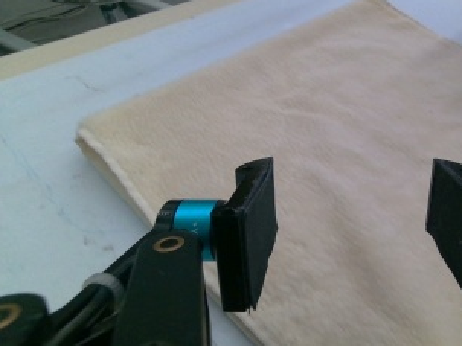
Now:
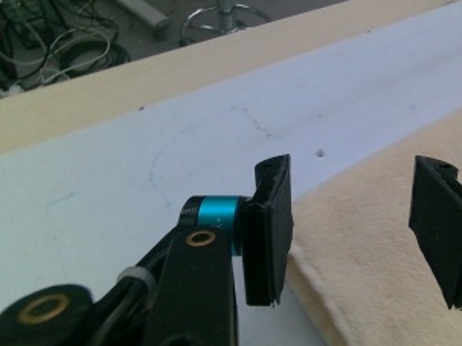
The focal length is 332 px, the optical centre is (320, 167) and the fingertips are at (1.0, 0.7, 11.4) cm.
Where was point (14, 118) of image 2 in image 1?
out of view
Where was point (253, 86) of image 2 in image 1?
[87, 61]
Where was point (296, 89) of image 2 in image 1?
[123, 59]
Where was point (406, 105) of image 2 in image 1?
[211, 59]
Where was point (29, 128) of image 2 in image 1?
out of view
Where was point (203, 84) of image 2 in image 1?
[44, 66]
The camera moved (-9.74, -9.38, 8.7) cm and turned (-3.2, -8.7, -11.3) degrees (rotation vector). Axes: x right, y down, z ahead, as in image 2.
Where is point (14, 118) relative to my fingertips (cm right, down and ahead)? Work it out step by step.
In image 1: out of view, so can't triangulate
Depth by eye ~ 22.3 cm
Right of the camera ~ -20.8 cm
Down from the camera ~ -3.4 cm
From the fingertips = (right, down, depth) - fingertips = (-20.8, -3.4, 22.3) - (1.0, 0.7, 11.4) = (-21.8, -4.1, 10.9) cm
Would the fingertips close on that exact spot? no
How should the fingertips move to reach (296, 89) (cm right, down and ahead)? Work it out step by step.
In image 1: (123, 59)
Lens distortion: small
With the camera's turn undone = (123, 59) rotated by (3.2, 8.7, 11.3) degrees = (207, 16)
Parallax in x = 207 - 296 = -89 px
Pixels from centre = 207 - 320 = -113 px
Depth = (focal length * move right - pixels from centre * move ahead) / parallax = (332 * (-9.74) - (-113) * 8.7) / (-89) = (-3233.68 - (-983.1)) / (-89) = -2250.58 / (-89) = 25.3 cm
Right of the camera = (x - centre x) * depth / focal length = (296 - 320) * 25.3 / 332 = -1.8 cm
Down from the camera = (y - centre y) * depth / focal length = (89 - 167) * 25.3 / 332 = -5.9 cm
From the fingertips = (right, down, depth) - fingertips = (-1.8, -5.9, 25.3) - (1.0, 0.7, 11.4) = (-2.8, -6.6, 13.9) cm
Would the fingertips close on that exact spot? no
